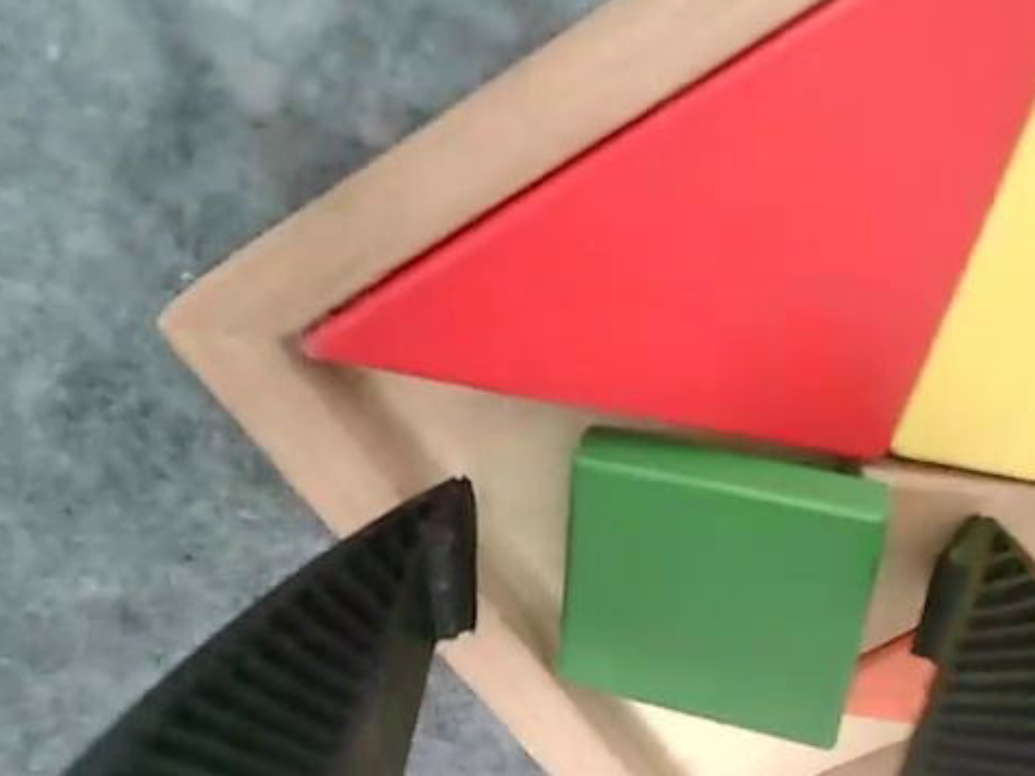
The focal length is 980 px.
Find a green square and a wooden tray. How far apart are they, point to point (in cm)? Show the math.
Green square: at (721, 588), depth: about 11.6 cm
Wooden tray: at (530, 139), depth: about 10.0 cm
Offset across the image: about 5.5 cm
Depth offset = 11.6 - 10.0 = 1.6 cm
Straight-line distance = sqrt(offset across the image^2 + depth offset^2) = sqrt(5.5^2 + 1.6^2) = 5.7 cm
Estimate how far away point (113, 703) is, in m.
0.15
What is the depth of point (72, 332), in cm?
11.8
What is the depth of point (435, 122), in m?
0.10
